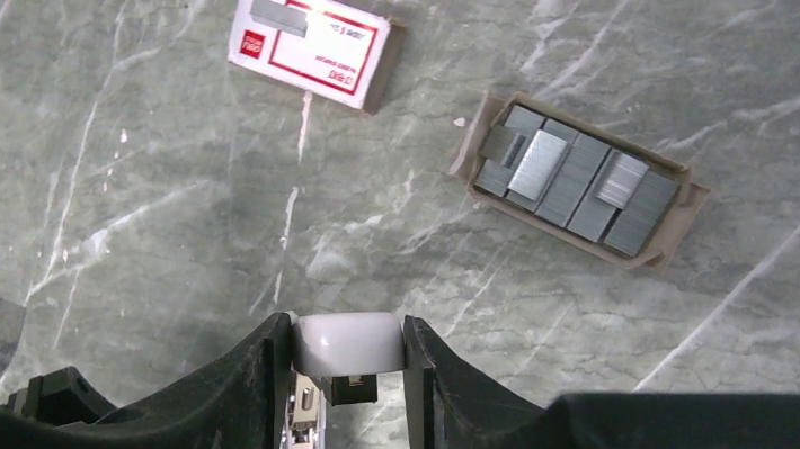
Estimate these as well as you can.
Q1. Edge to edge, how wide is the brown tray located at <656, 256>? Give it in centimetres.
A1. Maybe 4.3 centimetres.

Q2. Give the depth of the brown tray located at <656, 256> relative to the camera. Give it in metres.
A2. Estimated at 0.187 metres.

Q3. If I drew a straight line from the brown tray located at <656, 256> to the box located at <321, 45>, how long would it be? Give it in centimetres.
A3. Estimated: 15.6 centimetres.

